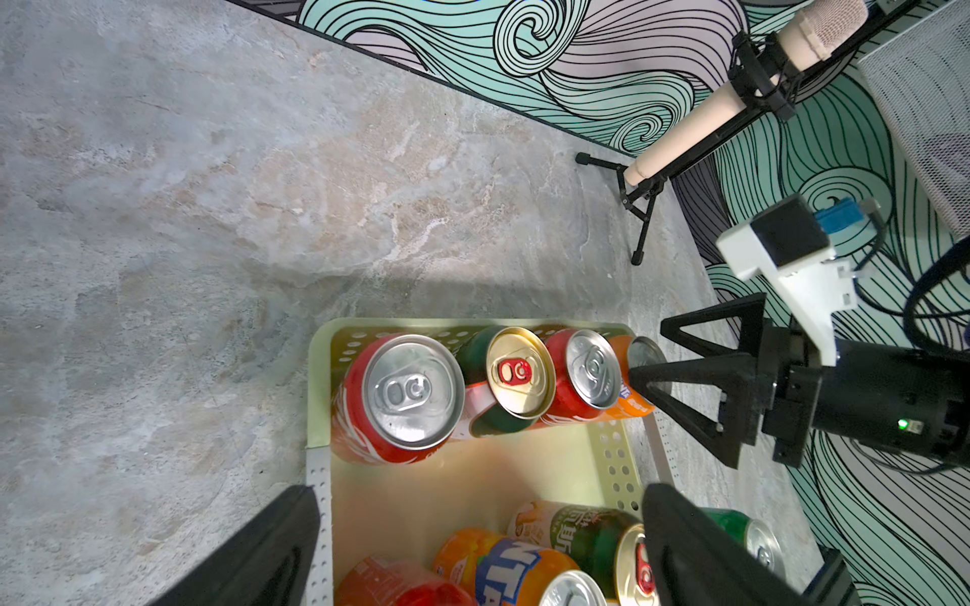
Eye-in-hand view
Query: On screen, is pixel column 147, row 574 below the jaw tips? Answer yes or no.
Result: Yes.
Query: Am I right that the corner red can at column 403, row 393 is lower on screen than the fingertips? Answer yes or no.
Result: No.
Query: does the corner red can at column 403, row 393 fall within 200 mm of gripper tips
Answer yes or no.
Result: Yes.
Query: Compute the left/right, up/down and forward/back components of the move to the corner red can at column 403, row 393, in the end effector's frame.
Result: Left by 37 mm, down by 23 mm, forward by 71 mm.
